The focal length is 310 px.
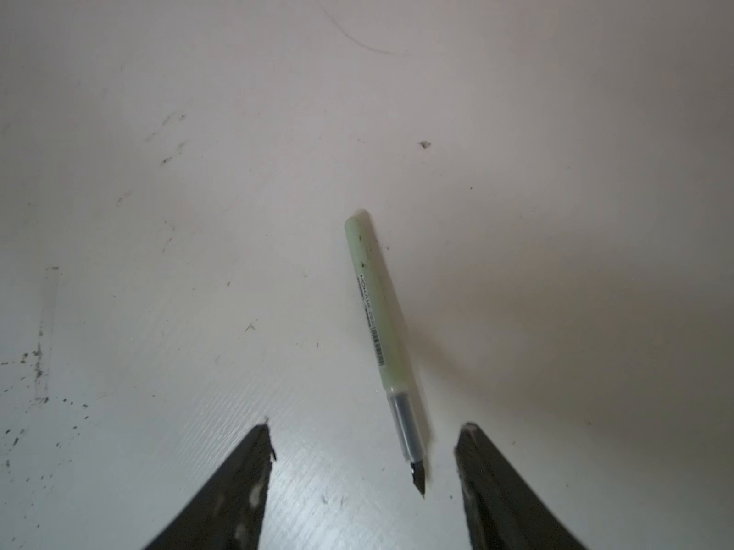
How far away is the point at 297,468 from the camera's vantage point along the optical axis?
0.157 meters

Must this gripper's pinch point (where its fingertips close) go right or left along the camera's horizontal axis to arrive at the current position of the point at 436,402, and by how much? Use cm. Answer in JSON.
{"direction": "right", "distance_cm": 3.5}

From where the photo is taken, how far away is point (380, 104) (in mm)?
180

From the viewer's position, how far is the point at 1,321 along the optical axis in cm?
22.1

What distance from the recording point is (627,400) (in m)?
0.132

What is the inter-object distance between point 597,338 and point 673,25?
0.492 feet

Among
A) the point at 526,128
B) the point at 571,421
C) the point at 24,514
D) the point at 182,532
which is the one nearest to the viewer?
the point at 182,532

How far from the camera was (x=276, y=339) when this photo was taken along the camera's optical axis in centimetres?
17.0

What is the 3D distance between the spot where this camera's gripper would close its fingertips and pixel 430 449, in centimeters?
6.4

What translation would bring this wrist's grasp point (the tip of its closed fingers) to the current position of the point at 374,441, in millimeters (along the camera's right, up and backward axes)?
(5, -26, -55)

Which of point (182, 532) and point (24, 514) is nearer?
point (182, 532)

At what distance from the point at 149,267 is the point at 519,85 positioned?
0.243 metres

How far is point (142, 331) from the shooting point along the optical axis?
0.191 metres

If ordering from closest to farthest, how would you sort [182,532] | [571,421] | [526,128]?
[182,532]
[571,421]
[526,128]

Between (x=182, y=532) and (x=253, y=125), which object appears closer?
(x=182, y=532)

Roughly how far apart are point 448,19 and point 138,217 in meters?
0.232

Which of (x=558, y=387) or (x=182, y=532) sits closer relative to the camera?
(x=182, y=532)

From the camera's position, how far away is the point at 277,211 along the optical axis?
0.600 feet

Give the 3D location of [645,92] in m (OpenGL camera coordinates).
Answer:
(0.134, 0.082, -0.150)

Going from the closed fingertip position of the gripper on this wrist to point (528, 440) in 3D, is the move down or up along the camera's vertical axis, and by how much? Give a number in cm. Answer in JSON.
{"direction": "down", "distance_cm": 1.8}

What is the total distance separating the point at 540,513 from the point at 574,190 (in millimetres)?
135

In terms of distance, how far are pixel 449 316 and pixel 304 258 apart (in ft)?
0.275

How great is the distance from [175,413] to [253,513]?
120 mm

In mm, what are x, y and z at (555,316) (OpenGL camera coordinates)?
(85, -18, -143)

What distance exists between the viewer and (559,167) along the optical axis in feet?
0.501

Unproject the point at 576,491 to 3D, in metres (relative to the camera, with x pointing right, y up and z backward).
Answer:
(0.086, -0.083, -0.131)

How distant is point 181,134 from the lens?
0.693 feet
